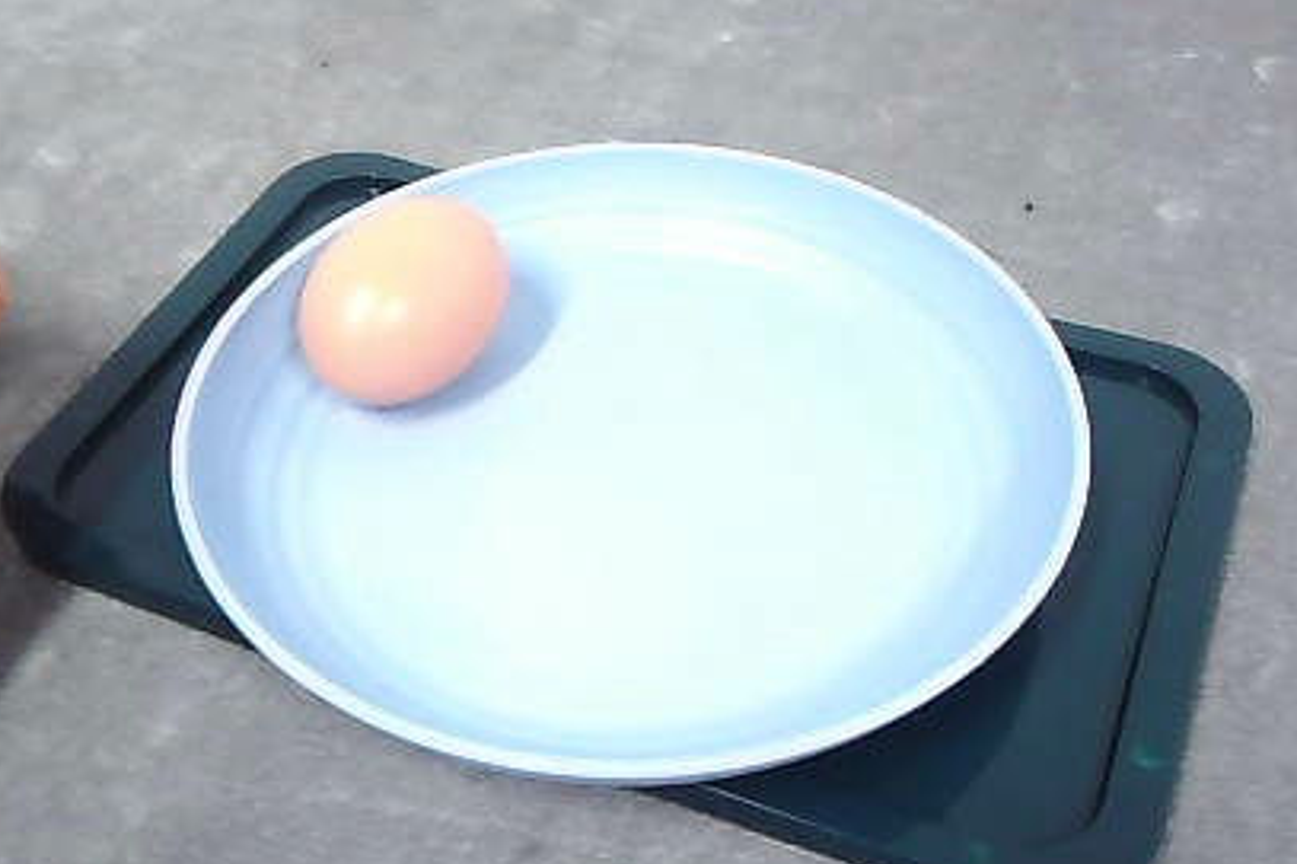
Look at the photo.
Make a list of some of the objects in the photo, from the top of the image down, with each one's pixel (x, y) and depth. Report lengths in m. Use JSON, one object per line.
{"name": "brown egg", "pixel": [396, 307], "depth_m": 0.329}
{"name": "light blue plate", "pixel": [753, 460], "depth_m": 0.339}

